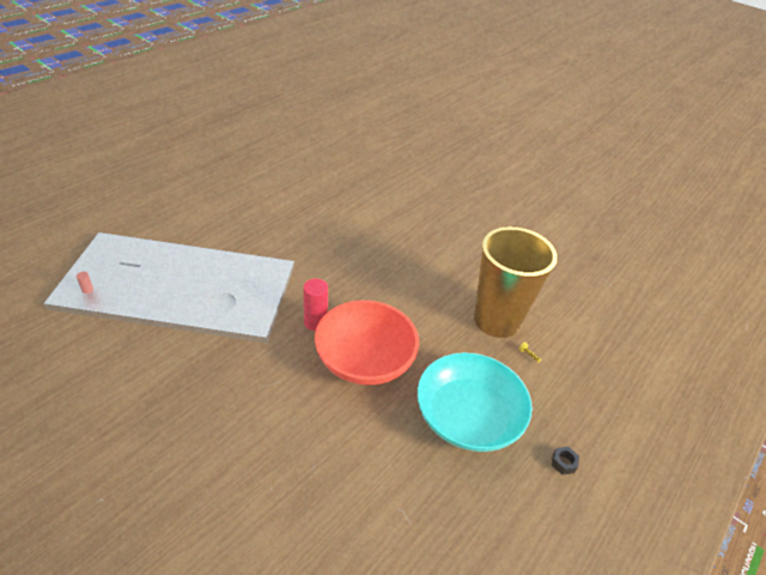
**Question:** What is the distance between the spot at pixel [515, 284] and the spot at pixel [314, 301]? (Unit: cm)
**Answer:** 18 centimetres

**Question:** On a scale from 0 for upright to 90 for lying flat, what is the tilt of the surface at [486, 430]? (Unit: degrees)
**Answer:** 90°

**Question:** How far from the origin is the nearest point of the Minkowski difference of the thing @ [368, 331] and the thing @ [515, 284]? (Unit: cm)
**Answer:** 7 centimetres

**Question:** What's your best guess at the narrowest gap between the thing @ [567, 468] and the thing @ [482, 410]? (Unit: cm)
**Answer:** 3 centimetres

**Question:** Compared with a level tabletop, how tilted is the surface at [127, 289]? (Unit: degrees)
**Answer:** 0°

